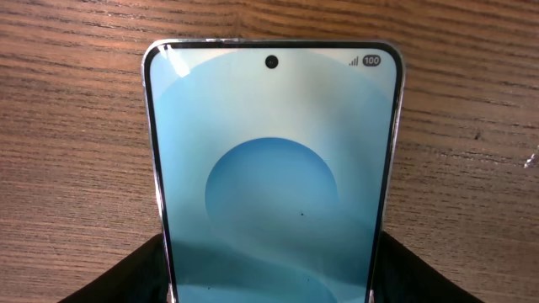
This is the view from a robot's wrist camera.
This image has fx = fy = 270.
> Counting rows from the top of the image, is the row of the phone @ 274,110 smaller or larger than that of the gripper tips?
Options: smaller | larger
smaller
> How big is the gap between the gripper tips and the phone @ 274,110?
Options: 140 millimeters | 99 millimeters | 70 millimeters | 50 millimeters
50 millimeters
